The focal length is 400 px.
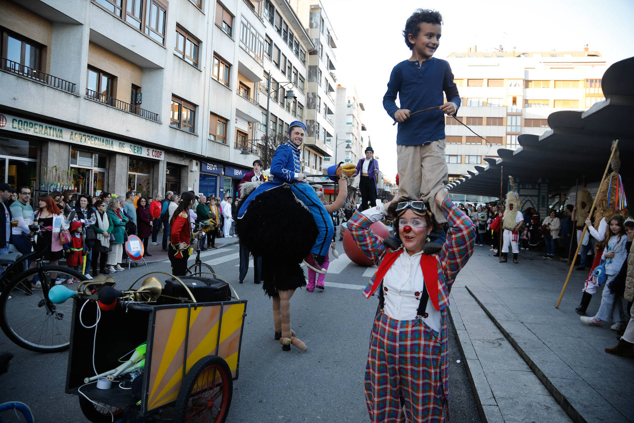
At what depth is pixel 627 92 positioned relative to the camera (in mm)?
5562

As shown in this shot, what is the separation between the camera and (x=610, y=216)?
7.12 meters

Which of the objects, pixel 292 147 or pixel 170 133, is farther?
pixel 170 133

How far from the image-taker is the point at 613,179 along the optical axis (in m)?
6.76

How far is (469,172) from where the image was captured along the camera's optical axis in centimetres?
1847

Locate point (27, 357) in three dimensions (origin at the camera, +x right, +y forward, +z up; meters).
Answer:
(-2.91, 4.07, -1.47)

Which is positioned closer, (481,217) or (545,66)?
(481,217)

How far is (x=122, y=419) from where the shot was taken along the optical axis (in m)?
2.67

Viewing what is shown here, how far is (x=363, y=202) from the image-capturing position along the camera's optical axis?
8453mm

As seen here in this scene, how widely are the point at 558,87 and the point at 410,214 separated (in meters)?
67.1

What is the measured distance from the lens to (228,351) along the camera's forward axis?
9.93 feet

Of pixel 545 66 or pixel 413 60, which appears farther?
pixel 545 66

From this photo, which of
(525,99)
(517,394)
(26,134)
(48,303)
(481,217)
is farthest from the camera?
(525,99)

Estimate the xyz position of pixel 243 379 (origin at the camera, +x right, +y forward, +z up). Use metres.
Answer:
(-0.67, 3.72, -1.55)

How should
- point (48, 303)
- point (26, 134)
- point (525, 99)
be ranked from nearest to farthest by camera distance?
1. point (48, 303)
2. point (26, 134)
3. point (525, 99)

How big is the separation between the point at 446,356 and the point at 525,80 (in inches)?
2561

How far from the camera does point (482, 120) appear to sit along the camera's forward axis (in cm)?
5600

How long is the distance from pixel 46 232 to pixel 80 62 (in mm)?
10393

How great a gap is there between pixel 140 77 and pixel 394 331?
66.3ft

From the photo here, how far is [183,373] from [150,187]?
1895cm

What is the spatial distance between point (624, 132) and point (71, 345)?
9.37 m

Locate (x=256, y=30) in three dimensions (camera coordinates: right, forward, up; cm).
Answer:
(-443, 2952, 1322)

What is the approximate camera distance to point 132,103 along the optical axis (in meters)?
18.9
